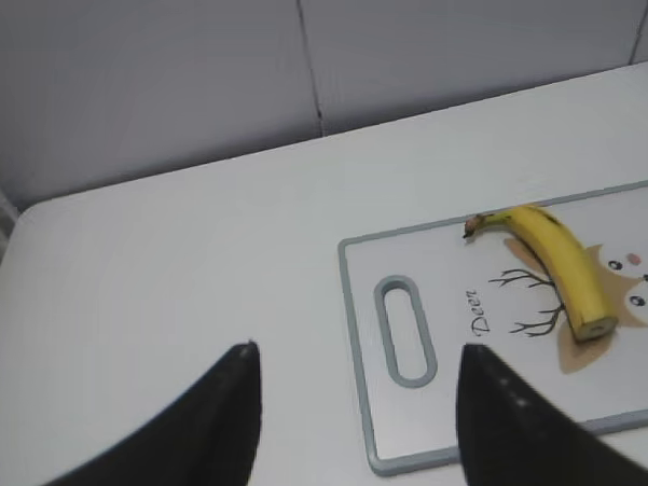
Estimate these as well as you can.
Q1. Sideways adjustment for the banana?
A1. Right by 18 cm.

Q2. How far to the left or right of where the gripper is pointing is the cutting board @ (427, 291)?
A2. Right by 7 cm.

Q3. How far in front of the tool tip does the banana sit along the gripper's pointing direction, ignoring sideways offset?
A3. Approximately 30 cm.

